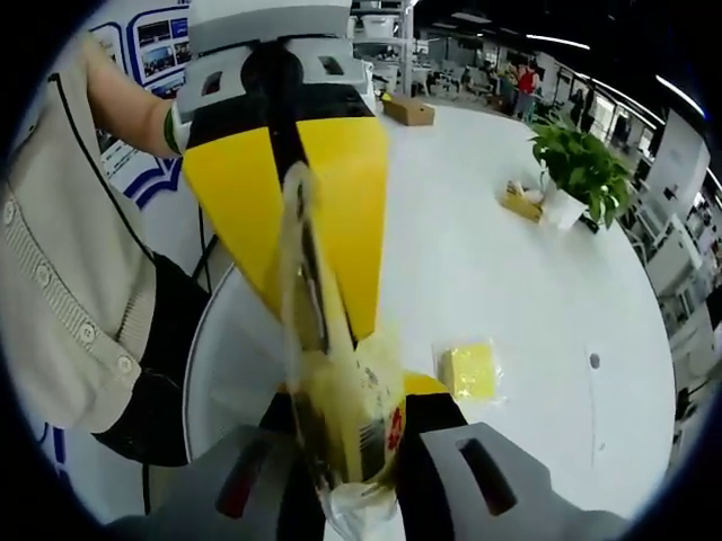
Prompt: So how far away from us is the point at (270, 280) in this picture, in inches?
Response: It's about 2.1in away.

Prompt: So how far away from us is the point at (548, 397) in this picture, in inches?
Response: It's about 11.3in away.

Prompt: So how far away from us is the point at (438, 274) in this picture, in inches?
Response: It's about 18.5in away.

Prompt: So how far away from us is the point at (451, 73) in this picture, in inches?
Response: It's about 149.9in away.

